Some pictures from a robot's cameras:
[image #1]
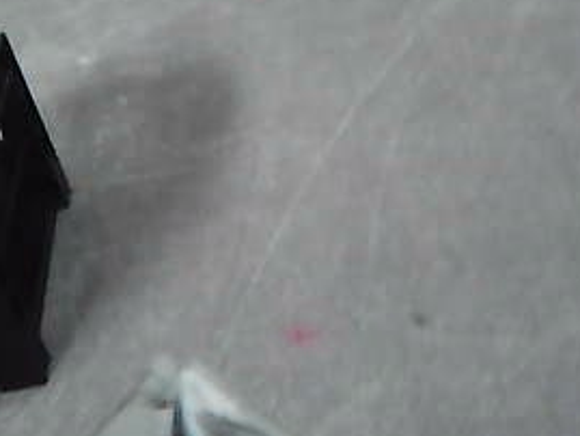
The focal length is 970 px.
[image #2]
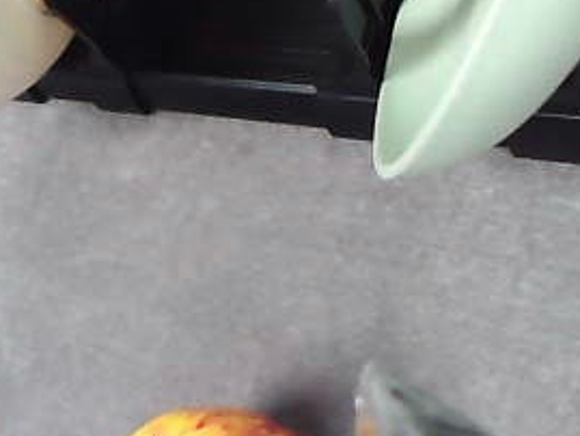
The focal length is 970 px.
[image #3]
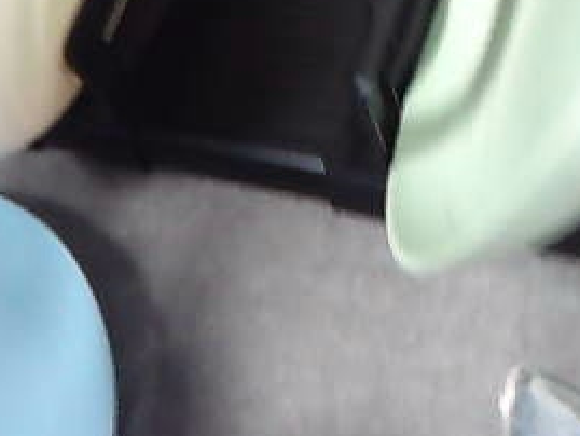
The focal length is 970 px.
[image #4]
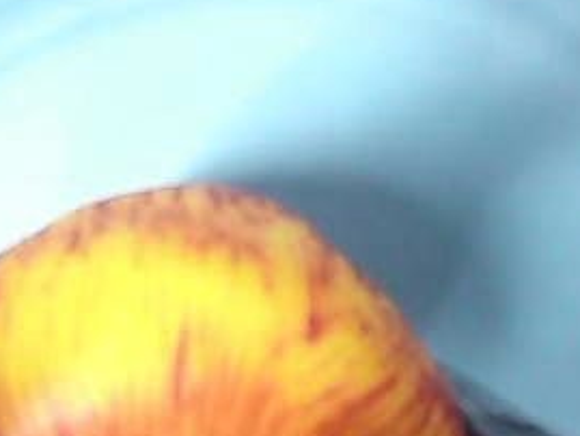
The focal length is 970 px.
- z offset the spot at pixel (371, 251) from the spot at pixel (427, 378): 55 mm
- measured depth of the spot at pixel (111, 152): 158 mm
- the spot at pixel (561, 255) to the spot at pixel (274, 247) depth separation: 58 mm
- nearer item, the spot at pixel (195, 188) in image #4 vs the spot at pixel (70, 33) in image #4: the spot at pixel (195, 188) in image #4
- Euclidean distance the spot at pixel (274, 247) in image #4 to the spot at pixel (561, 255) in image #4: 72 mm
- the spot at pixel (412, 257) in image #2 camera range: 306 mm
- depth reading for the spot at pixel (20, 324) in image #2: 355 mm
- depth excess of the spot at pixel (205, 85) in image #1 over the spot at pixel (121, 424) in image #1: 348 mm
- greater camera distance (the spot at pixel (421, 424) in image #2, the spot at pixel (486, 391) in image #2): the spot at pixel (486, 391) in image #2
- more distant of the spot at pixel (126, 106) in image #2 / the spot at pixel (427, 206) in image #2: the spot at pixel (126, 106) in image #2
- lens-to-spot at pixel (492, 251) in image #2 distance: 297 mm
